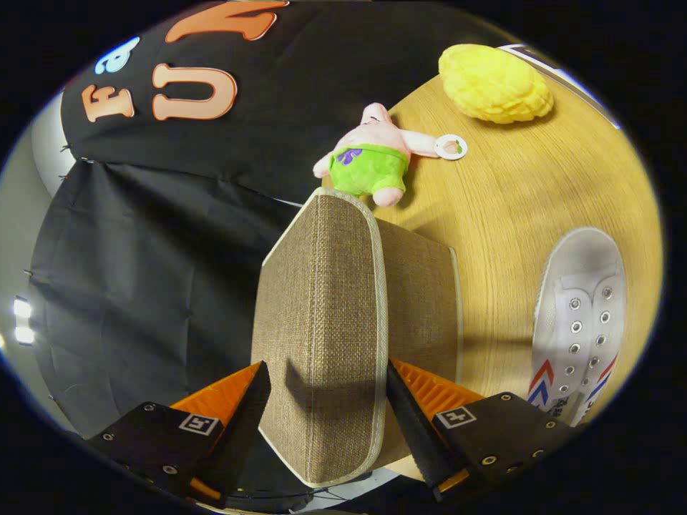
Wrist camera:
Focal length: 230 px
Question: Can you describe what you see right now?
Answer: My two gripper jaws are around a brown woven fabric box, with a plush toy, a bumpy yellow object and a shoe on a wood-grain surface, and black sheeting with colorful letters to the left.

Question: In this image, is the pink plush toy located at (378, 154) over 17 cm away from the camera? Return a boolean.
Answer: True

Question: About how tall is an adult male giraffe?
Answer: An adult male giraffe is usually about 5 to 5.5 meters tall.

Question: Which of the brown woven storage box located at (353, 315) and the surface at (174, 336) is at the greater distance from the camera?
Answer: The surface at (174, 336).

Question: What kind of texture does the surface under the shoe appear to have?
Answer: Light wood grain

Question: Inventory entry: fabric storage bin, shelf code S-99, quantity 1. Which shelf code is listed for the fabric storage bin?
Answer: S-99

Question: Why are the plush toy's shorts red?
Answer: They're green, not red

